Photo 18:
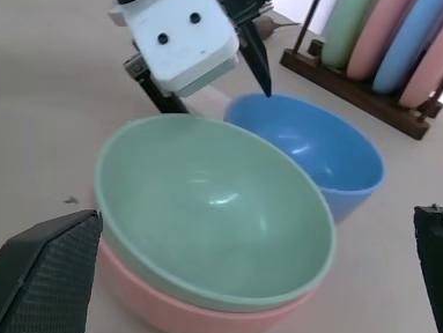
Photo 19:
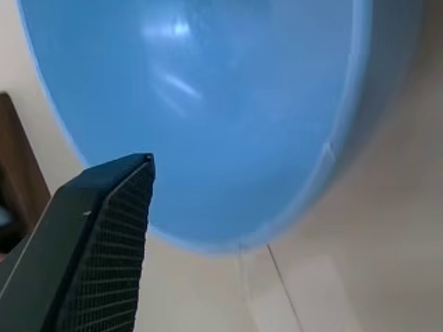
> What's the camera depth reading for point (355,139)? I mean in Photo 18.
40 centimetres
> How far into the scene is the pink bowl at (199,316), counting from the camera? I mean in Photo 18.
20 centimetres
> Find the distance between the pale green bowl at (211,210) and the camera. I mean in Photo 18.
30 centimetres
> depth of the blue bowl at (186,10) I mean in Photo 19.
19 centimetres
